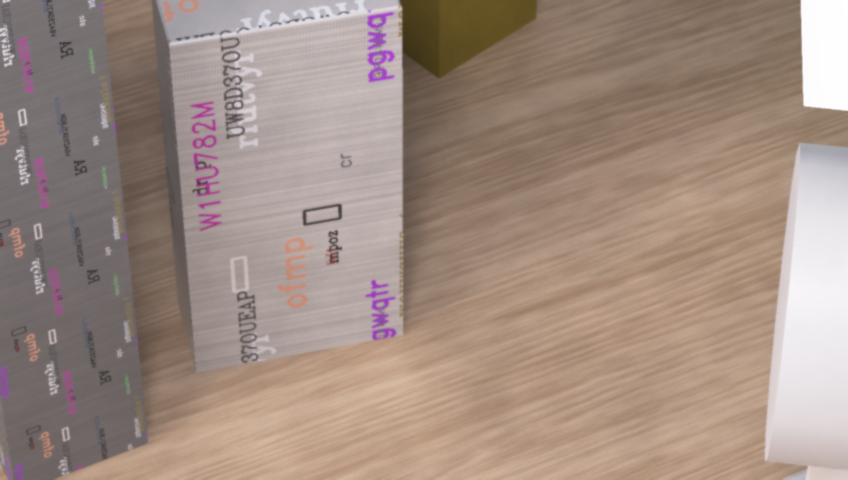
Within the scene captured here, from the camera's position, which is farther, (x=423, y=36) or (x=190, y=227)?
(x=423, y=36)

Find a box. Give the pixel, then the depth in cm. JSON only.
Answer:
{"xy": [283, 173], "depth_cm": 105.5}

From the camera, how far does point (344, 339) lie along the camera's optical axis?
113.0 centimetres

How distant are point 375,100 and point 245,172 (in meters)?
0.06

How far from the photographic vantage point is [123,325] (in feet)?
3.42

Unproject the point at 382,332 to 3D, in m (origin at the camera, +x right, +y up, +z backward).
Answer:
(-0.017, -0.038, -1.133)

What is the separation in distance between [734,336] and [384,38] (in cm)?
21.9

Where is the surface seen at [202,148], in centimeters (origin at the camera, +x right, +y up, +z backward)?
(-8.4, 3.5, -103.6)

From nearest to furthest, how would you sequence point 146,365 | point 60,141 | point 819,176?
point 819,176 → point 60,141 → point 146,365

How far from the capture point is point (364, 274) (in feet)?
3.63

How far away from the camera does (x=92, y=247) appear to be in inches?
39.66

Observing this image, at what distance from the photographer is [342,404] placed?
1111mm

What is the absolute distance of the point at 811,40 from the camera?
0.52m

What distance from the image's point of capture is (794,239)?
855mm

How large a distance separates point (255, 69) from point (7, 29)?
0.12 meters

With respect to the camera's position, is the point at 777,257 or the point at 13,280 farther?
the point at 777,257

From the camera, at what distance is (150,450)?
1094 millimetres

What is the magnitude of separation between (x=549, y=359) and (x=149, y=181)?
201 millimetres
